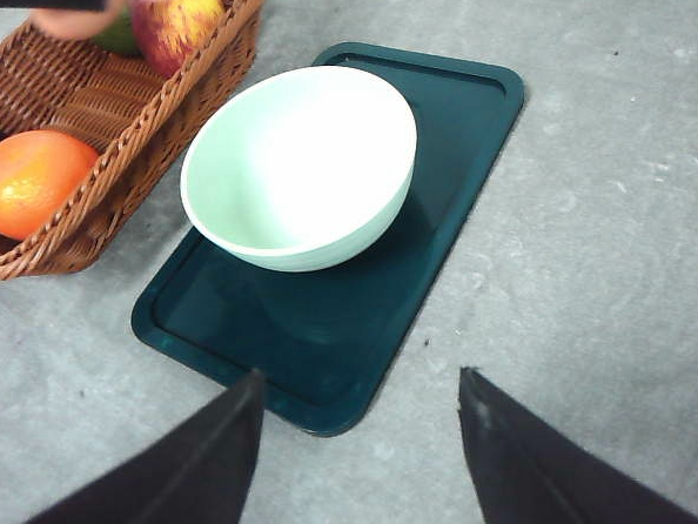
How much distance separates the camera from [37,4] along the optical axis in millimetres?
245

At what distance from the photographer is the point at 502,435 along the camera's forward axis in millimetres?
93

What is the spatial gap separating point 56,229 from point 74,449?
0.406 feet

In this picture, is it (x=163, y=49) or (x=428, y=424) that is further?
(x=163, y=49)

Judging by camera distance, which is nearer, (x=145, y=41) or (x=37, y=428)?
(x=37, y=428)

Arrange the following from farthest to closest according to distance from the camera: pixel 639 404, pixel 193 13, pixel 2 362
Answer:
1. pixel 193 13
2. pixel 2 362
3. pixel 639 404

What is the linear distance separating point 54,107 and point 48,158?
141 millimetres

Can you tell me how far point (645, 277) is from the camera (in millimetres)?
276

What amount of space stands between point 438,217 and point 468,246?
0.99 inches

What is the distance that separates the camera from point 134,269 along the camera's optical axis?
35.9 cm

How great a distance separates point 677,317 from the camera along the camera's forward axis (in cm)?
26.2

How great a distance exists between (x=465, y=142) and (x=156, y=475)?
0.994 ft

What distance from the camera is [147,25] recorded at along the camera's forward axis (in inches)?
14.70

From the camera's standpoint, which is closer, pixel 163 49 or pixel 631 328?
pixel 631 328

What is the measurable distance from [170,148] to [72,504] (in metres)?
0.345

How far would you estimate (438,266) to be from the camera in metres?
0.303

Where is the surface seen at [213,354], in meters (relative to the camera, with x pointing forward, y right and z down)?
(0.307, -0.078, 0.053)

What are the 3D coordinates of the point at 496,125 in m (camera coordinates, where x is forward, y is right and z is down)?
(0.341, 0.095, -0.088)

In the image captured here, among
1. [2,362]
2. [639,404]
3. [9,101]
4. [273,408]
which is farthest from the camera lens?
[9,101]

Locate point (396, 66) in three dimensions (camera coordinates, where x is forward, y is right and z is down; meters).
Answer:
(0.394, 0.035, -0.145)

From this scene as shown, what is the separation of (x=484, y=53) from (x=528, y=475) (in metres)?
0.362

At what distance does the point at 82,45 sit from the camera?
0.447 m

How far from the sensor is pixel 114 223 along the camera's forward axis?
363mm
